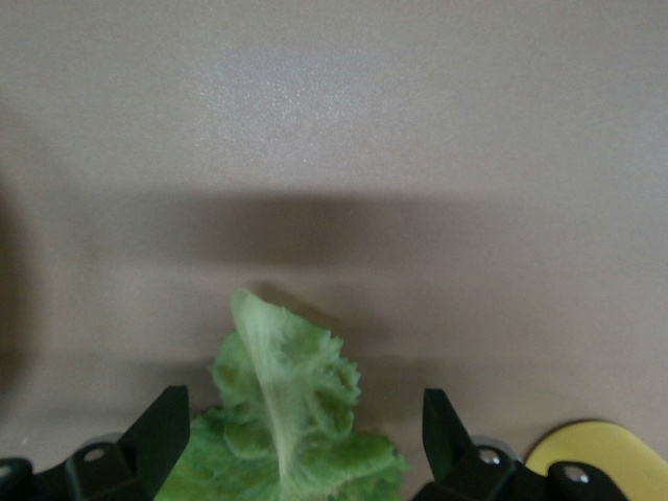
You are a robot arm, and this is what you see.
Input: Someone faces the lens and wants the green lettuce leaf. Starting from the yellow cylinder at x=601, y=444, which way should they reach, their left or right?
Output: right
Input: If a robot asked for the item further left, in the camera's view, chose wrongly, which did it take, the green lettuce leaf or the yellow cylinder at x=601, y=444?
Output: the yellow cylinder
